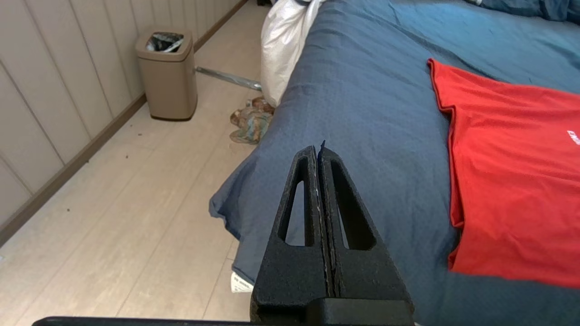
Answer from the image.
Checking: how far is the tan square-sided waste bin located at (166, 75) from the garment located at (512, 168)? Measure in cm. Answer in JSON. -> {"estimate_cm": 97.8}
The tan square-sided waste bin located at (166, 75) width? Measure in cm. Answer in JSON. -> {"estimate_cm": 17.7}
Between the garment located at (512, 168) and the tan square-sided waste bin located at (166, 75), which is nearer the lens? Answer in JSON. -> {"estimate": "garment"}
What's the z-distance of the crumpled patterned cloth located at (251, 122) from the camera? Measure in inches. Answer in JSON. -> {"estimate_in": 44.1}
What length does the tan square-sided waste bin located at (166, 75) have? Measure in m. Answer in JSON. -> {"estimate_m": 0.324}
